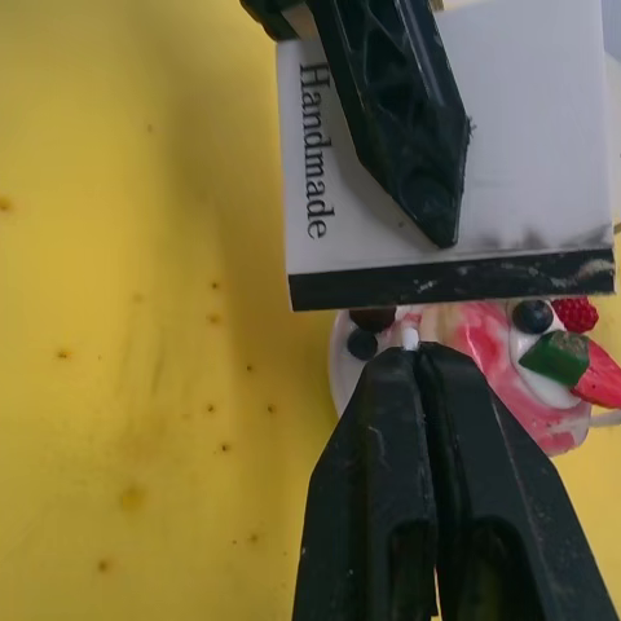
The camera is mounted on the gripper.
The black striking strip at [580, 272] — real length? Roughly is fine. 3 inches
